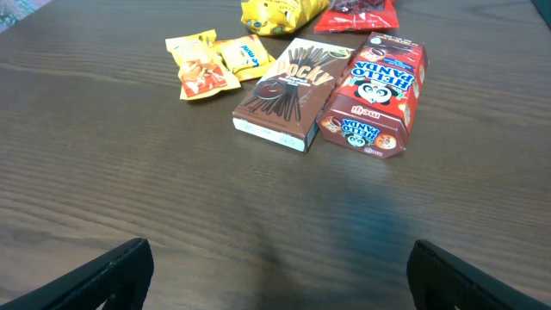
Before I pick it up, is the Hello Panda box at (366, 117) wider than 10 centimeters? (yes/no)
No.
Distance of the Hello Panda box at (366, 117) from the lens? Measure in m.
Approx. 0.235 meters.
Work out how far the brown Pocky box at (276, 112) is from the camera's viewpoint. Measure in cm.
Approx. 26.3 centimeters.
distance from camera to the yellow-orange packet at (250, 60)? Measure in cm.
Approx. 32.1 centimeters.
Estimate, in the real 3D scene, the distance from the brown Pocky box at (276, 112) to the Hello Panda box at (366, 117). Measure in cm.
Approx. 8.1 centimeters.
